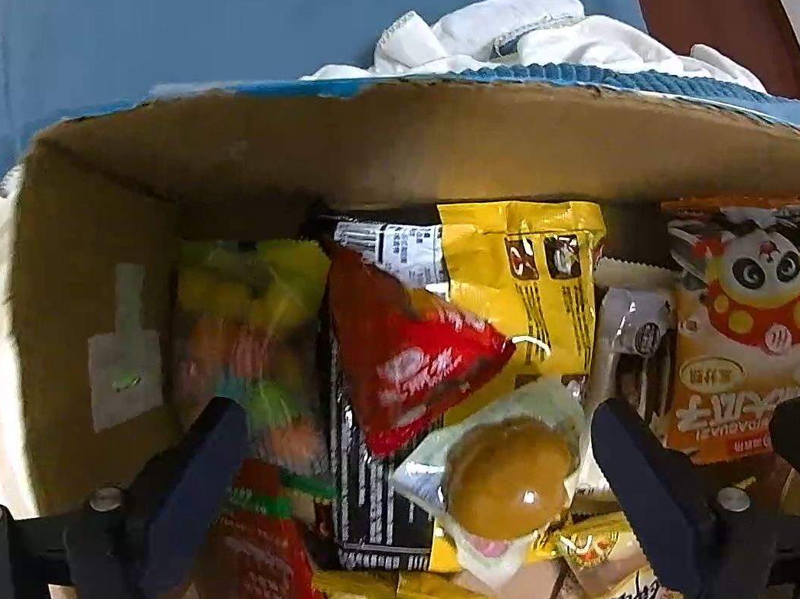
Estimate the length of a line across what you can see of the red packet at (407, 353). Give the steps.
Actual span ≈ 6.4 cm
Edges: (331, 254), (449, 408)
Span in the image = √((449 - 331)² + (408 - 254)²) = 194 px
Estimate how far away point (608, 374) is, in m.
0.176
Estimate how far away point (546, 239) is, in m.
0.175
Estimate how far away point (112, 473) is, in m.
0.116
